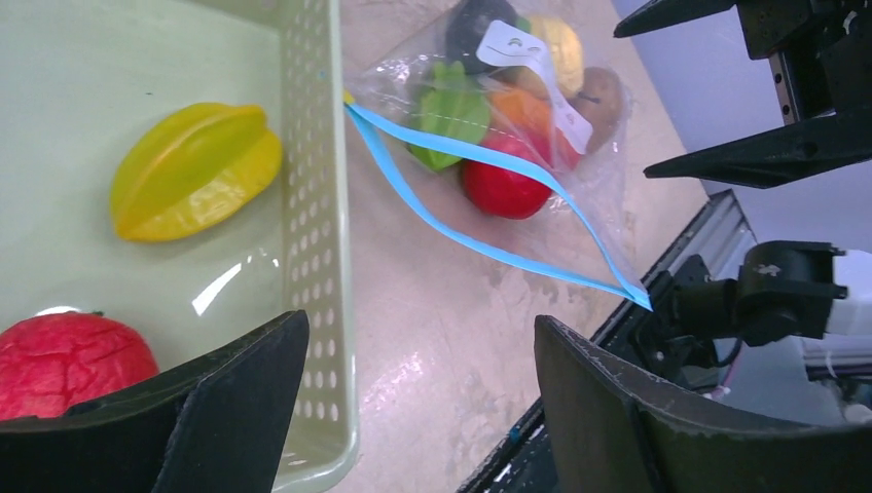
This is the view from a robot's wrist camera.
**how far is the red fruit seen at (x=74, y=354) away from the gripper tips
Round it. Reply in plain English.**
From the fingertips, the distance to the red fruit seen at (x=74, y=354) comes to 0.13 meters.

**Fingertips to the yellow fruit seen at (x=197, y=166): how far? Round it. Reply in plain English.**
The yellow fruit seen at (x=197, y=166) is located 0.15 meters from the end effector's fingertips.

**How far left/right must the TCP travel to sit in line with the basket seen at (x=110, y=62)? Round it. Reply in plain English.**
The lateral move that lines the hand up with the basket seen at (x=110, y=62) is 0.18 meters left.

**From the tips of the fingers, how far forward along the approach axis is the basket seen at (x=110, y=62)? Round it. Reply in plain English.**
Counting only the direction the gripper points, the basket seen at (x=110, y=62) is ahead of the jaw tips by 0.16 meters.

